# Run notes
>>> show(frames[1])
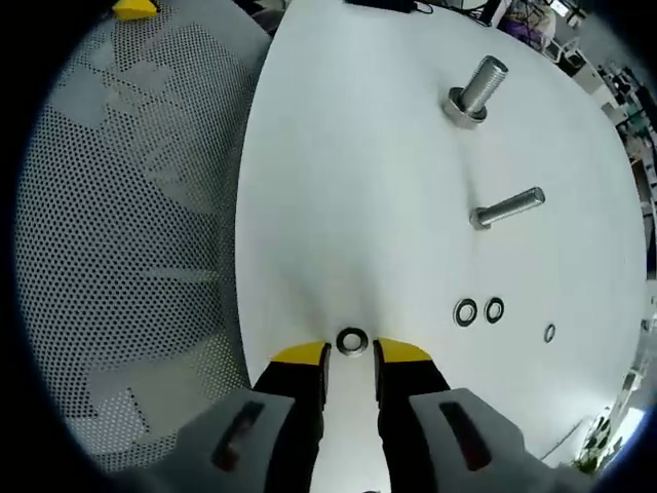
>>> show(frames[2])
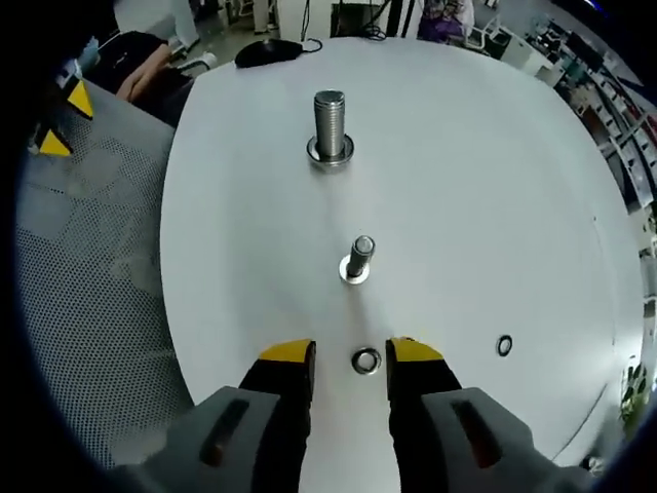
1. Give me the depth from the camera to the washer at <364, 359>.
roughly 13.0 cm
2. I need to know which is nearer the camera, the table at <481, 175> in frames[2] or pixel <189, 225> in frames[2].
pixel <189, 225> in frames[2]
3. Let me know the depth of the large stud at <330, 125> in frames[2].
roughly 12.4 cm
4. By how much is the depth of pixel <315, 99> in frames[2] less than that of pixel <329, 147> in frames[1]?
2.6 cm
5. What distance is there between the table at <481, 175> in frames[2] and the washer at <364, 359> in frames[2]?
roughly 19.9 cm
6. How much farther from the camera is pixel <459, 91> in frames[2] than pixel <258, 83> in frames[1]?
8.1 cm
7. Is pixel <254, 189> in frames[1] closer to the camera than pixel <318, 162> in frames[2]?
yes
